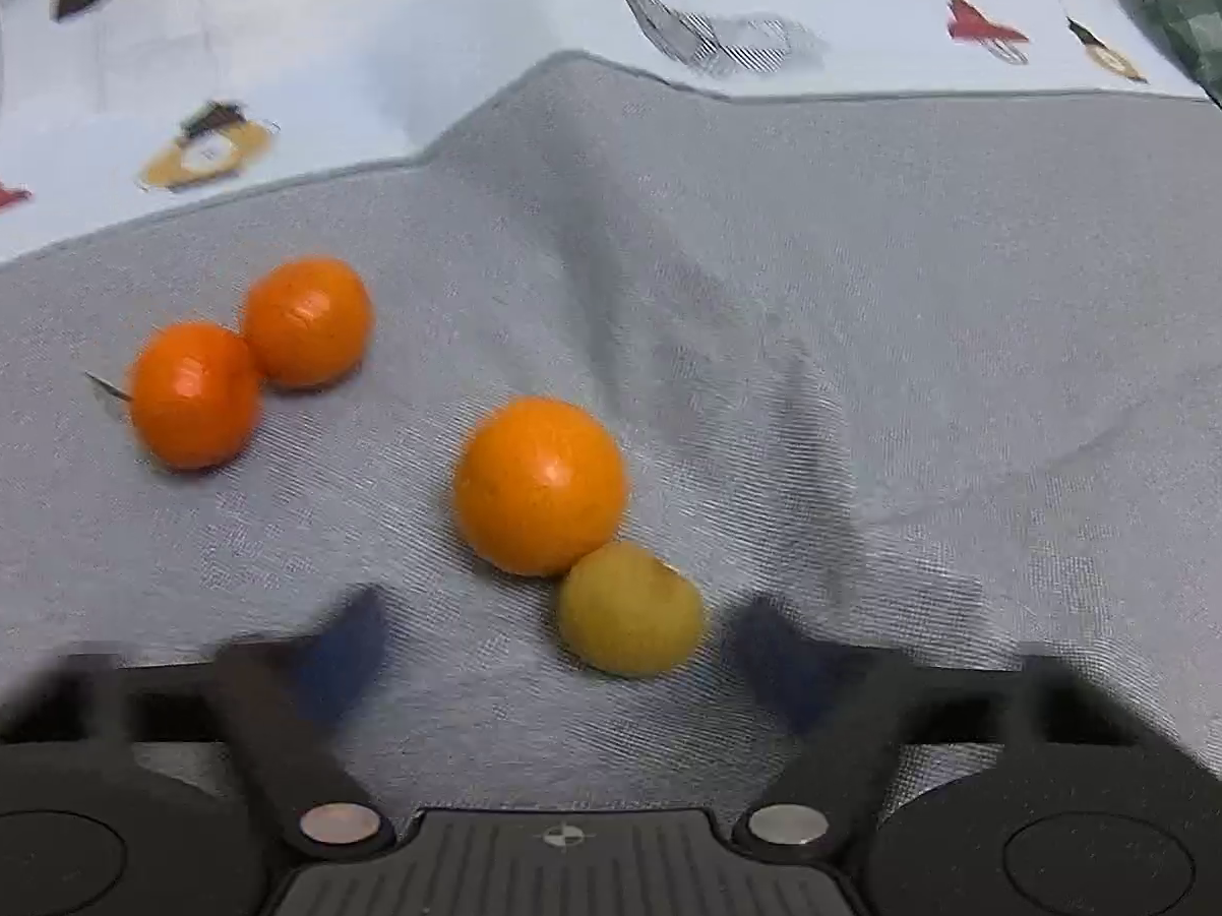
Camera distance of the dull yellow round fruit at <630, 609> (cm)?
14.3 cm
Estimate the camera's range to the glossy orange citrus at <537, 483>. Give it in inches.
6.0 in
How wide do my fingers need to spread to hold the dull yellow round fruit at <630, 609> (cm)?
2.9 cm
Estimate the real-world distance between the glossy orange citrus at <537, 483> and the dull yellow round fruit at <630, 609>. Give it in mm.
31 mm
